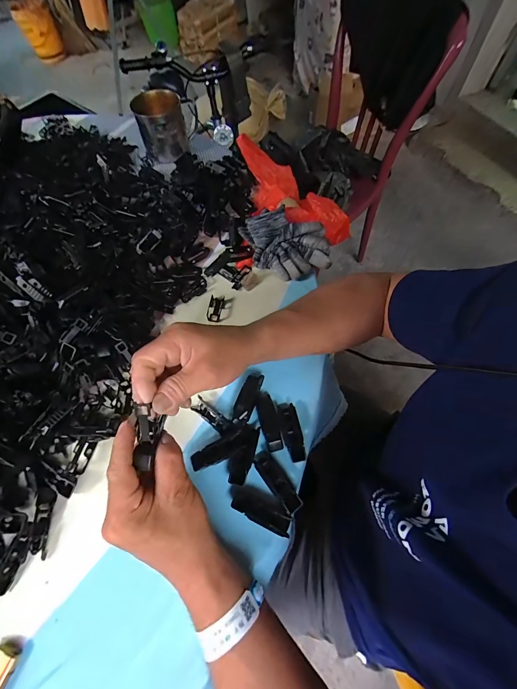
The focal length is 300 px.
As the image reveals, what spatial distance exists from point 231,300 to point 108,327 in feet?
0.57

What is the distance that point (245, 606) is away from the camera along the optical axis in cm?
25.4

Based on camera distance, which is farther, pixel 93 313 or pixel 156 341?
pixel 93 313

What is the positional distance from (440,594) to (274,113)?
2.53 metres

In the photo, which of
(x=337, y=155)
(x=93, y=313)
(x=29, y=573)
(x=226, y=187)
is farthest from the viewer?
(x=337, y=155)

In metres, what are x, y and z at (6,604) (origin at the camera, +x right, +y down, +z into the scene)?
(-0.247, 0.255, 0.293)

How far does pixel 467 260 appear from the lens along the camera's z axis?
1658 millimetres

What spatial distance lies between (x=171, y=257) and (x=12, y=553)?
1.364 ft

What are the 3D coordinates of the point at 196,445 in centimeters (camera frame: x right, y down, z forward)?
(-7.4, 12.0, 35.6)

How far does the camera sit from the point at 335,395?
494mm

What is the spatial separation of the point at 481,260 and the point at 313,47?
6.111ft

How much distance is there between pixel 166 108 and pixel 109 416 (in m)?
0.60

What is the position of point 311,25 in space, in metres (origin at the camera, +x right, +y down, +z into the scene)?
(0.338, -2.026, 1.898)

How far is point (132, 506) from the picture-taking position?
243 mm

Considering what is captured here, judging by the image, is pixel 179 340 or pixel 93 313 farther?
pixel 93 313

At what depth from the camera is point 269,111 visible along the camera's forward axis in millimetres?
2002

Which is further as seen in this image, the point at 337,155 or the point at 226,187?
the point at 337,155

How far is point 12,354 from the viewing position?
1.184ft

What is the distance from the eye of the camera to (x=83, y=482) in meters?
0.34

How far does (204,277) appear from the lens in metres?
0.47

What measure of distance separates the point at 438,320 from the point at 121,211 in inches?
19.88

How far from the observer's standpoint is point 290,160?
3.507 feet

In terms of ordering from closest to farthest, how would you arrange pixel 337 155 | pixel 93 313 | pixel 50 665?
1. pixel 50 665
2. pixel 93 313
3. pixel 337 155
